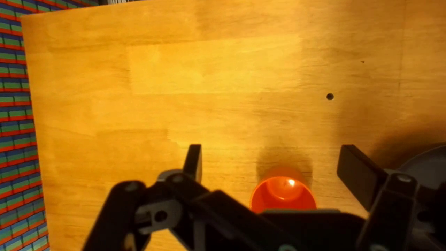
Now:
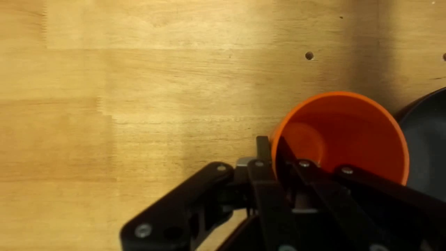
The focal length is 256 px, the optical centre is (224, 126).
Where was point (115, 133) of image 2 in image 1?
[180, 154]
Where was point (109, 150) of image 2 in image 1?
[177, 165]
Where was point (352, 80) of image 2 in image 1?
[369, 117]
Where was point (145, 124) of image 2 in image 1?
hidden
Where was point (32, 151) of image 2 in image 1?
[130, 163]
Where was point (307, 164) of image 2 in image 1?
on the gripper
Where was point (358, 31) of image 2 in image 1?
[378, 74]
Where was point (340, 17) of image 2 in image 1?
[362, 61]
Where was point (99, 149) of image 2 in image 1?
[170, 164]
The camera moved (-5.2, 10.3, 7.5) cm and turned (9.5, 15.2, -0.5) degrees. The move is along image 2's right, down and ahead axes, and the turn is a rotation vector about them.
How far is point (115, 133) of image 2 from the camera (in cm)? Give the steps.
Match in image 1: (180, 154)
Lens distortion: small
Corrected for the turn = (180, 154) rotated by (-9.5, -15.2, 0.5) degrees = (101, 202)
Shift in y = 202 - 133 = 69 px
Pixels from centre = 202 - 126 = 76 px
Depth = (focal length * move down - pixels from centre * move ahead) / shift = (256 * 10.3 - 76 * 7.5) / 69 = (2636.8 - 570) / 69 = 2066.8 / 69 = 30.0 cm
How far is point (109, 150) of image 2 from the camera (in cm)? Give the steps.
Match in image 1: (177, 165)
Lens distortion: small
Corrected for the turn = (177, 165) rotated by (-9.5, -15.2, 0.5) degrees = (97, 215)
Shift in y = 215 - 150 = 65 px
Pixels from centre = 215 - 126 = 89 px
Depth = (focal length * move down - pixels from centre * move ahead) / shift = (256 * 10.3 - 89 * 7.5) / 65 = (2636.8 - 667.5) / 65 = 1969.3 / 65 = 30.3 cm
